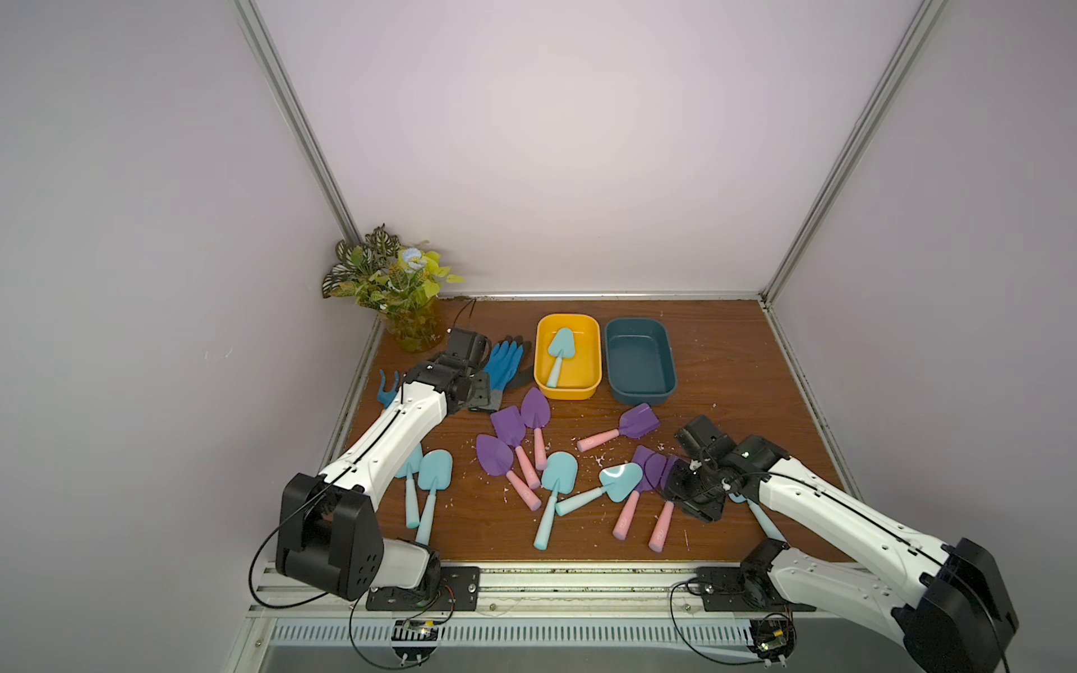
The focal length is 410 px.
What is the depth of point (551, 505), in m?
0.83
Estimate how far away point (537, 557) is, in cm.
78.5
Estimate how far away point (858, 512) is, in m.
0.47
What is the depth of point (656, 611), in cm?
73.4
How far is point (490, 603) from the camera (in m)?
0.74
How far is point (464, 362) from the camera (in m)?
0.66
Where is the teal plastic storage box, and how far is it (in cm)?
(638, 352), 108.9 cm
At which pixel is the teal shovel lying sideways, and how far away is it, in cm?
(617, 481), 86.8 cm
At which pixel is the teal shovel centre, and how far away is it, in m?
(559, 472), 0.884 m
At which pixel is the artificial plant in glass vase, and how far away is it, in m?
(399, 280), 0.996 m
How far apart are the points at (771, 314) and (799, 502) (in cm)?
86.7
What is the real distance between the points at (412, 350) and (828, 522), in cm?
96.5
